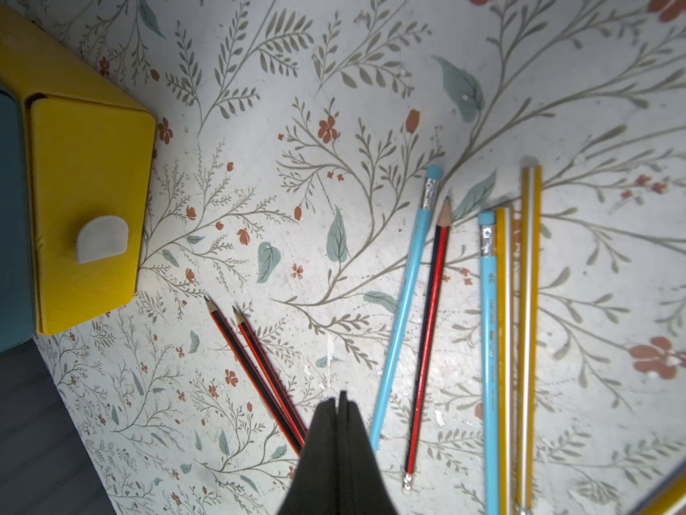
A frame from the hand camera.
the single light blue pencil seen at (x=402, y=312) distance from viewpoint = 16.6 centimeters.
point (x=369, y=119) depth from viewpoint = 15.1 centimeters.
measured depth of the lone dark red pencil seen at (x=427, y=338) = 16.3 centimeters.
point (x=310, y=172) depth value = 17.4 centimeters.
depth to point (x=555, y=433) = 15.0 centimeters.
